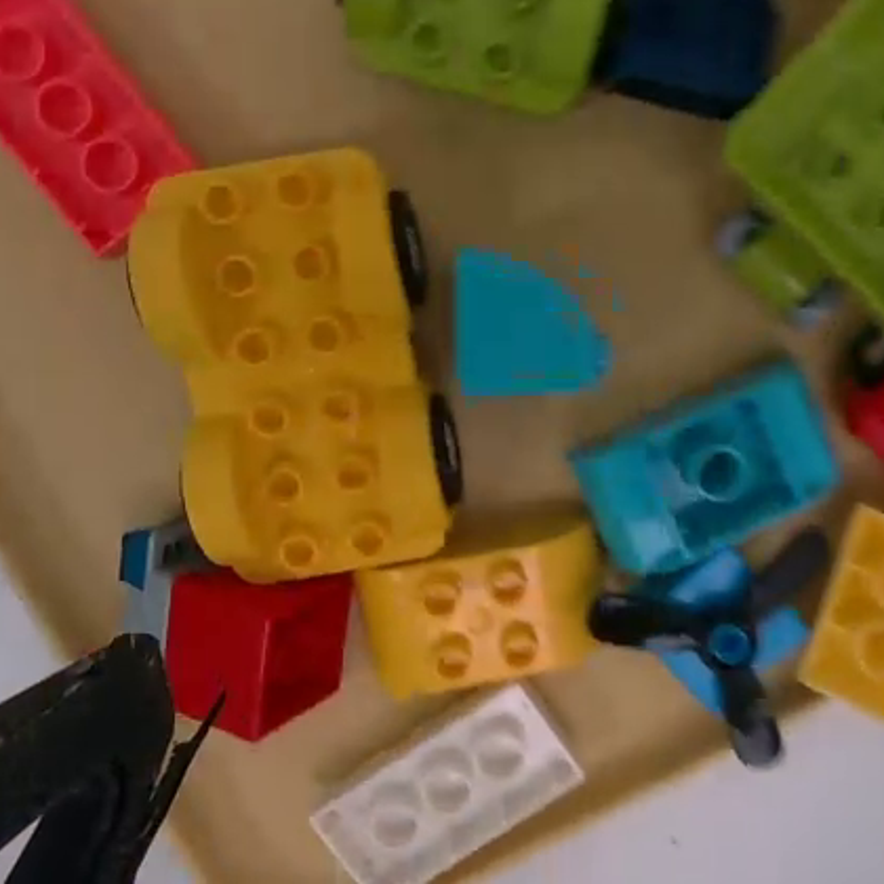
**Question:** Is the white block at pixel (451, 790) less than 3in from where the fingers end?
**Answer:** No.

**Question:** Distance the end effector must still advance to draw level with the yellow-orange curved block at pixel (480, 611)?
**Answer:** 8.6cm.

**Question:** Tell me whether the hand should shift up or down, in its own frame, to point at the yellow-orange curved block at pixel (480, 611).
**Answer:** Down.

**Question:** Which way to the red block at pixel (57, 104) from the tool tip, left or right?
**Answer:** Left.

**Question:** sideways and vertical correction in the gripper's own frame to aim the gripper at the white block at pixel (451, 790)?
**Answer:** 3.0cm left and 11.7cm down.

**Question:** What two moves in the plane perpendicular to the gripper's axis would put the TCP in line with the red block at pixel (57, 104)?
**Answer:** 12.2cm left and 4.8cm up.

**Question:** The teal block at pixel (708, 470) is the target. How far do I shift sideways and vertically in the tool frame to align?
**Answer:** 3.5cm right and 3.3cm down.

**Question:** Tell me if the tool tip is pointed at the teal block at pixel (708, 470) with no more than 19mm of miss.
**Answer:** No.

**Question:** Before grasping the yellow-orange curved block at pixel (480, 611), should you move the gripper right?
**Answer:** No.

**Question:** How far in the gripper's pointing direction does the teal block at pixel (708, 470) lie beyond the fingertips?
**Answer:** 10.0cm.

